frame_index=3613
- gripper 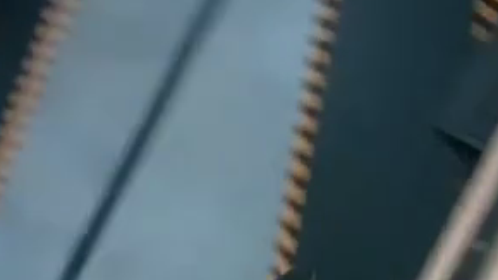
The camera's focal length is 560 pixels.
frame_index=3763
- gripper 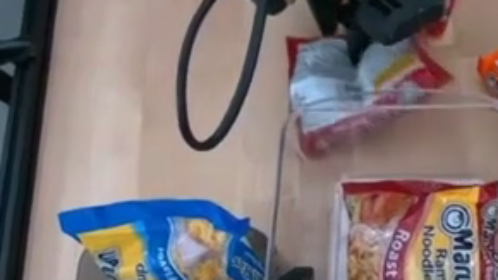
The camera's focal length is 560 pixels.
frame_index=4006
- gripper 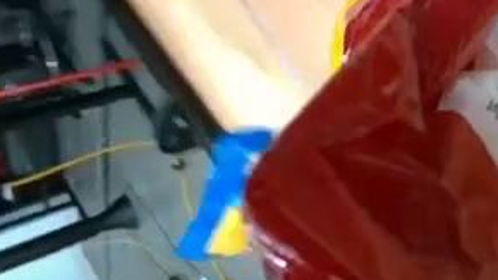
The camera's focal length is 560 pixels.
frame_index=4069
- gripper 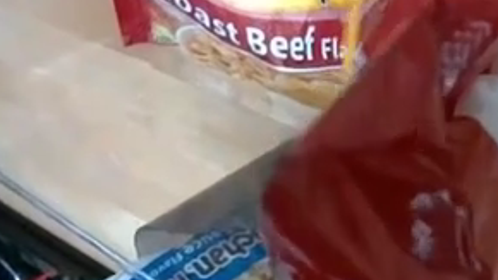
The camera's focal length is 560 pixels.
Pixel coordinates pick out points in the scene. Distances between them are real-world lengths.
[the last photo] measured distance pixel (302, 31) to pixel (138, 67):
0.18 metres
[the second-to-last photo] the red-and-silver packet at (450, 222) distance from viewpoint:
0.06 metres
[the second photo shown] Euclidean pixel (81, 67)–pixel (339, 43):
0.26 metres
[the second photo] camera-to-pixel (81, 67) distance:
0.58 metres
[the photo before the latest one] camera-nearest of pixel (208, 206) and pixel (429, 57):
pixel (429, 57)
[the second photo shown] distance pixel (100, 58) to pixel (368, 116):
0.27 metres
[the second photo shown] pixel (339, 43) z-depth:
0.45 metres
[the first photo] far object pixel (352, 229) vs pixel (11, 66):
pixel (11, 66)
